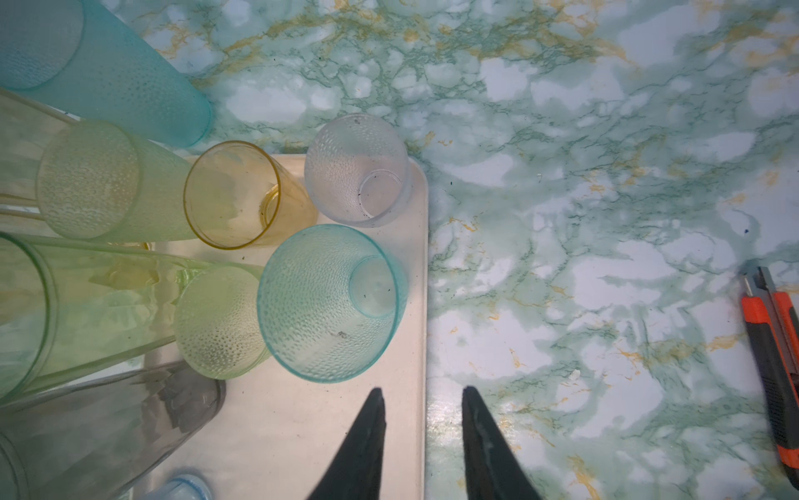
**Question:** Is the horizontal gap from the cream rectangular tray at (262, 452) to the left edge bigger than half the image width?
**Answer:** No.

**Question:** If a grasp were aimed at the exact centre of this view, on which side of the cream rectangular tray at (262, 452) would the gripper close, left or right?
**Answer:** Right.

